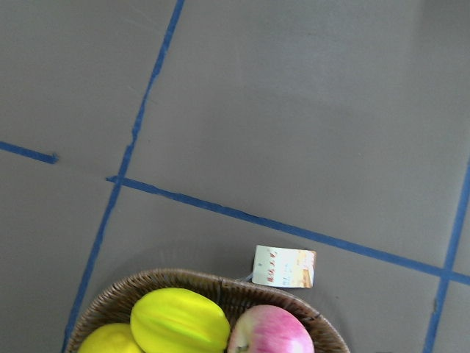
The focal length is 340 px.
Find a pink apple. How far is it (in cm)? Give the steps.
Position in the image: (266, 329)
Opposite edges: (233, 329), (305, 329)
Apparent size = 305 − 233 = 72 px
Physical size ≈ 7.1 cm
Depth = focal length × physical size / apparent size = 340 × 7.1 / 72 = 33.5 cm
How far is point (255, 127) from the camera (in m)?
0.421
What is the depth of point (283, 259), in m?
0.380
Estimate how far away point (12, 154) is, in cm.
44.1
